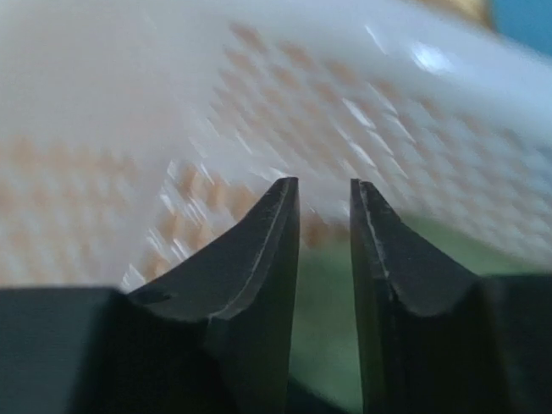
- If the gripper moves 0.024 meters in the direction it points, is it still short of the white basket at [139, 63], or not?
- no
- Estimate the left/right move needed to align the gripper with the white basket.
- left: 0.042 meters
